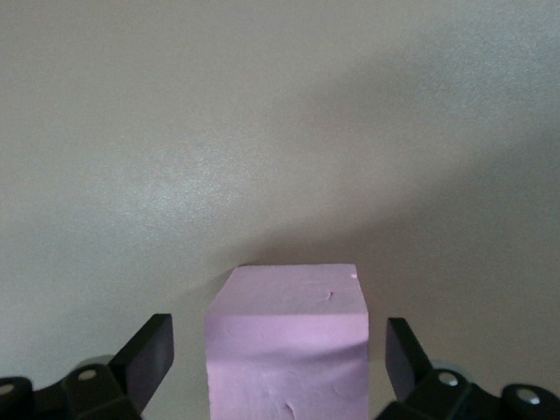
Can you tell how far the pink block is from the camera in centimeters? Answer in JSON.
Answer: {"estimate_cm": 13.6}
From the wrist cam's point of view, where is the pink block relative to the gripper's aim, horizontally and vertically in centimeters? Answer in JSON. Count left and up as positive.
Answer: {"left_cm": -0.4, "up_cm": 1.7}
